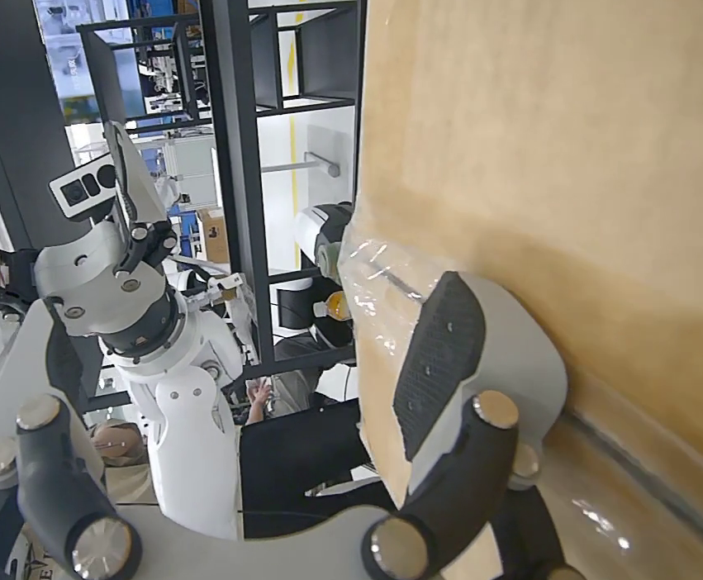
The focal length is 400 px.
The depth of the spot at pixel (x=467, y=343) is 90 mm.
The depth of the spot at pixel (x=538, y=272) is 94 mm.
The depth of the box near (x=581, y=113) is 77 mm.
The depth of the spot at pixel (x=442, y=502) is 69 mm.
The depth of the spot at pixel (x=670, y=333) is 74 mm.
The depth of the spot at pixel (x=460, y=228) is 114 mm.
